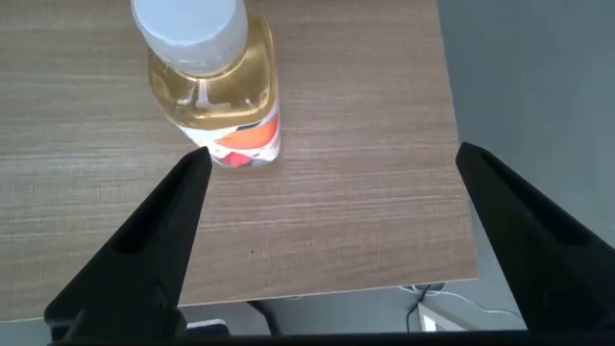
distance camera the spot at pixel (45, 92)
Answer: About 29.0 centimetres.
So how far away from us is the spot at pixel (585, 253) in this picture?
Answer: About 6.9 centimetres.
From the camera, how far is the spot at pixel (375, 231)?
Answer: About 29.8 centimetres.
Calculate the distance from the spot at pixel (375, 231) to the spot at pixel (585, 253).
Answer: About 23.2 centimetres.
